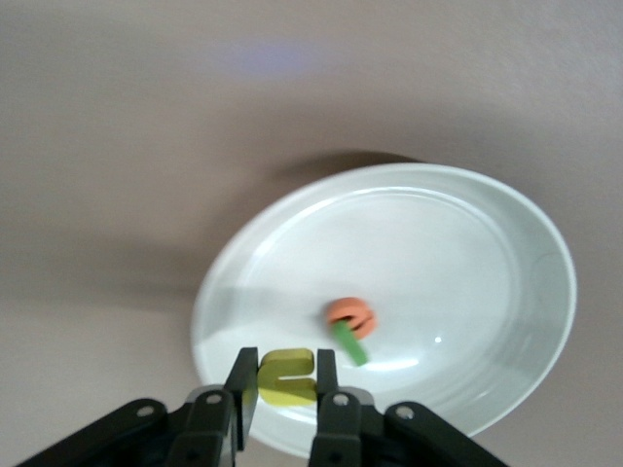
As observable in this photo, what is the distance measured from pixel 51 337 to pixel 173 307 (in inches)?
2.93

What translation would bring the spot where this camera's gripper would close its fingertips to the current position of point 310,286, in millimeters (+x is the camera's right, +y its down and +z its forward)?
(9, -32, 38)

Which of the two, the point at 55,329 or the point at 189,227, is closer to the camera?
the point at 189,227

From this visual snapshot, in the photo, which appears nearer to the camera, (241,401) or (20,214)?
(241,401)

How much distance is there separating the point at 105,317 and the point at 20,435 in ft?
0.398

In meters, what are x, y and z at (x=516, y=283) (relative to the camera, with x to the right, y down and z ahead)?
(0.110, 0.027, 0.204)

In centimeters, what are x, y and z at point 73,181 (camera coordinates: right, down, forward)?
(-11.2, -2.5, 17.4)

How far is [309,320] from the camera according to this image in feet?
0.697

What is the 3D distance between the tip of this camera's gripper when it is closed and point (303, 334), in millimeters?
53

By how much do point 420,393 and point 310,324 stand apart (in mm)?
93

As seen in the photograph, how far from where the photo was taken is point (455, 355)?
0.232 metres

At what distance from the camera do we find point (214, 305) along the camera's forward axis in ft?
0.614

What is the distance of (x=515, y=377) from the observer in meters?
0.224

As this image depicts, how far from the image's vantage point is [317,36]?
0.505ft

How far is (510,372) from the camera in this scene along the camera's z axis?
0.225m

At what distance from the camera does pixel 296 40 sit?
0.505ft

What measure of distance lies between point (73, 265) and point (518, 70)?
23.4 cm

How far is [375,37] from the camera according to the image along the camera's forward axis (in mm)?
155

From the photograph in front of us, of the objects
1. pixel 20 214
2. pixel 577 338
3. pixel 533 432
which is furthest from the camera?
pixel 533 432

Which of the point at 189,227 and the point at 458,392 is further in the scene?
the point at 458,392

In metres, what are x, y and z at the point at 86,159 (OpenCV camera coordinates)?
(-0.104, -0.035, 0.170)

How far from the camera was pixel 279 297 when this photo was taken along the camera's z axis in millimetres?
203

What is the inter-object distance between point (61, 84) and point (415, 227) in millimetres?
170

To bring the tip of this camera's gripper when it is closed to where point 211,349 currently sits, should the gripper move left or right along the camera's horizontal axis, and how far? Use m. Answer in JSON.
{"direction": "left", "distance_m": 0.043}

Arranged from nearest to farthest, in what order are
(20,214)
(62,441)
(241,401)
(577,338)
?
(62,441)
(241,401)
(20,214)
(577,338)

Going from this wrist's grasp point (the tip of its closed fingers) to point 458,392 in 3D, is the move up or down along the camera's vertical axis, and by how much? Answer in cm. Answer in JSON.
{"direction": "down", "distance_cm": 4.1}

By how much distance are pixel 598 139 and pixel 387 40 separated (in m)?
0.115
